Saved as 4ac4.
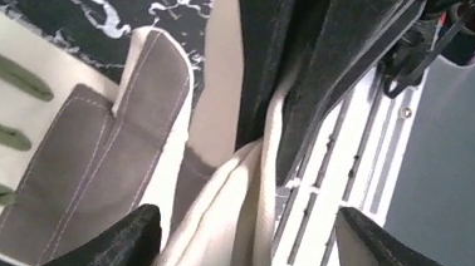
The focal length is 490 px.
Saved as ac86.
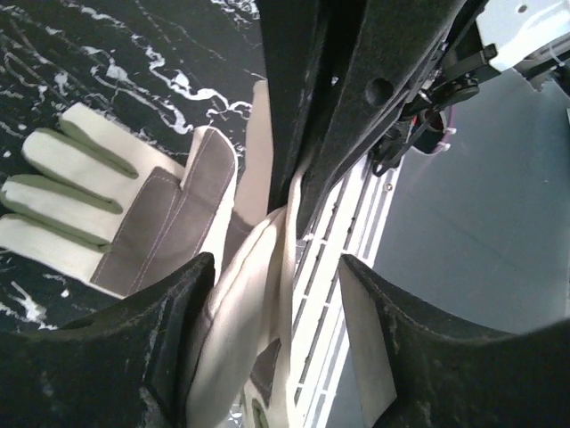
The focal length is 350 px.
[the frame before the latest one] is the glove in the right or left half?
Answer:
Left.
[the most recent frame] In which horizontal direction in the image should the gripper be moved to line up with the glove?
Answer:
Left.
